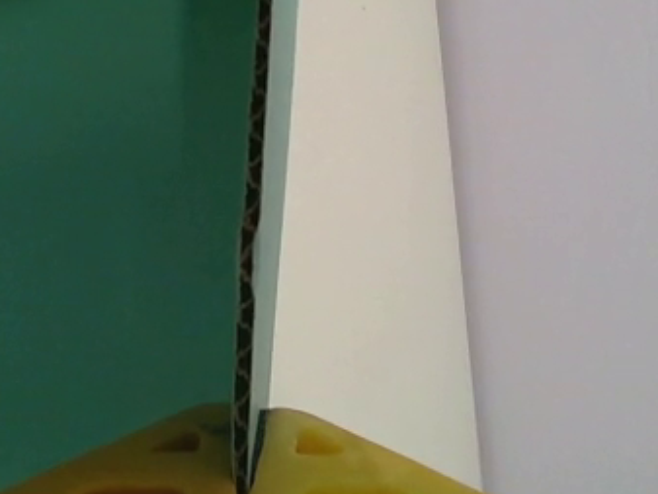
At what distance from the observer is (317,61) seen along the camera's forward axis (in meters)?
0.33

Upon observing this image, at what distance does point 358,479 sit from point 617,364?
1.611ft

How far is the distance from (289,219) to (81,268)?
192mm

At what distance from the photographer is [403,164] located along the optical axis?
0.43 meters

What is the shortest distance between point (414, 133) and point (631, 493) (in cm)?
31.0

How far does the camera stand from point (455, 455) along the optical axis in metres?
0.55

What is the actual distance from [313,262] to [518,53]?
0.21 meters

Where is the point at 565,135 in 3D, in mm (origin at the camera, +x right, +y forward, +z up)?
(141, 472, 68)

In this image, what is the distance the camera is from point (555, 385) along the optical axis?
0.56 m

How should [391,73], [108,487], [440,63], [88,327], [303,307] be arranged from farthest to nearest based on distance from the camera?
1. [440,63]
2. [391,73]
3. [303,307]
4. [88,327]
5. [108,487]

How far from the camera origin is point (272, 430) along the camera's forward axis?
0.09 metres

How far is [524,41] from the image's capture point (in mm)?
456

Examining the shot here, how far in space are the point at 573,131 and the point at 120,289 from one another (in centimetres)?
39.4

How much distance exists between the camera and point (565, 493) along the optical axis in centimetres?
59.9

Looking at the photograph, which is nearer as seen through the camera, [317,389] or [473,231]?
[317,389]

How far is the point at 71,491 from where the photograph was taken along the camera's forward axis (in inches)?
2.81

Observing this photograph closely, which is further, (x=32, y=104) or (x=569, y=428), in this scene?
(x=569, y=428)

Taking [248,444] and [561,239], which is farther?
[561,239]

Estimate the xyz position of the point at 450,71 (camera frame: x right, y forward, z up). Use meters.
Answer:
(0.076, 0.485, 0.112)

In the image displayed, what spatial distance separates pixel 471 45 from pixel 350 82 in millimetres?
141

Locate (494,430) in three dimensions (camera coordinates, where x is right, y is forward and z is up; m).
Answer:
(0.122, 0.603, -0.135)

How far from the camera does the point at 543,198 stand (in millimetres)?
497

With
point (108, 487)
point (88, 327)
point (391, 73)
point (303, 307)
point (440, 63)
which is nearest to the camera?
point (108, 487)
